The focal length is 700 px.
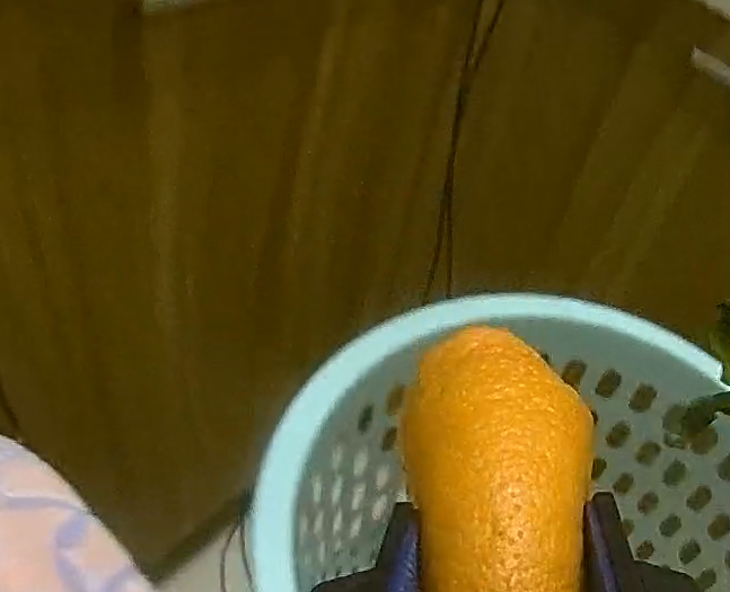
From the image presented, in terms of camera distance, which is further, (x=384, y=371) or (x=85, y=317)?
(x=85, y=317)

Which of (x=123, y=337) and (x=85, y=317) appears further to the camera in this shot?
(x=123, y=337)

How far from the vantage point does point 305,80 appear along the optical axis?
0.497 metres

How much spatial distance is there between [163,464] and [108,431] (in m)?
0.110

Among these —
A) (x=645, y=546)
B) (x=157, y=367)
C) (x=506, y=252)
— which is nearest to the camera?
(x=645, y=546)

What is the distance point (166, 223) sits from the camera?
1.589 feet

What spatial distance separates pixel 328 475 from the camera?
0.292 metres

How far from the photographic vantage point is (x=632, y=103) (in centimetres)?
50.5

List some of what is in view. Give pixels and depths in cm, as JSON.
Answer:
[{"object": "orange peel", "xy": [498, 563], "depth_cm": 9.6}]

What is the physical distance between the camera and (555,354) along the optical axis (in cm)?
34.3

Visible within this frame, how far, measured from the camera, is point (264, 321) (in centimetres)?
66.0

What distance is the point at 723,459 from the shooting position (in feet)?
1.052

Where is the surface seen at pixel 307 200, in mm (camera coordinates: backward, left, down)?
(-596, 51, -82)

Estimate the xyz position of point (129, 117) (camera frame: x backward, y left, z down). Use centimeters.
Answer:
(-40.0, 14.8, -10.9)

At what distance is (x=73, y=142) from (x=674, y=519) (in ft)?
1.358

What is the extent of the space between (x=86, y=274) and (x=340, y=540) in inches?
9.88

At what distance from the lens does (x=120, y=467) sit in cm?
60.9

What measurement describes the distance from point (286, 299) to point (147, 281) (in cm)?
18.5
